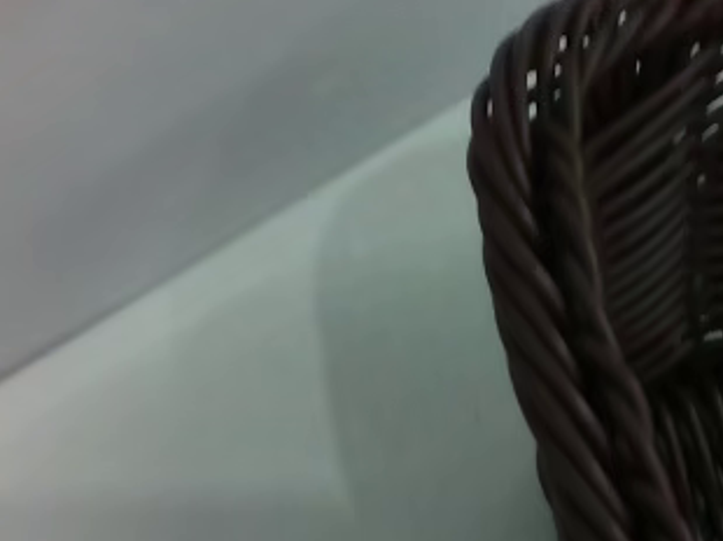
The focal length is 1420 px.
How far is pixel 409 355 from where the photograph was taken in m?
0.365

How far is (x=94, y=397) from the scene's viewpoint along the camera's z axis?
0.358 meters

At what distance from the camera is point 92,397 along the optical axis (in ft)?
1.174

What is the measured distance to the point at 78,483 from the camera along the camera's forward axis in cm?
34.8

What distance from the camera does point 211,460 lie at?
1.150 ft

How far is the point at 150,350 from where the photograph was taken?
0.364 meters

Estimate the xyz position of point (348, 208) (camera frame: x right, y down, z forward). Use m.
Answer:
(-0.003, -0.017, 0.384)

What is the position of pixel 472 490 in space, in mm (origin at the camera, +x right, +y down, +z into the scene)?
(27, 54, 348)

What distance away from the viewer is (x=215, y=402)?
0.358 m

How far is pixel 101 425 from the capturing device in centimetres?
35.4

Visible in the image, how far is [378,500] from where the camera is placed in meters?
0.346
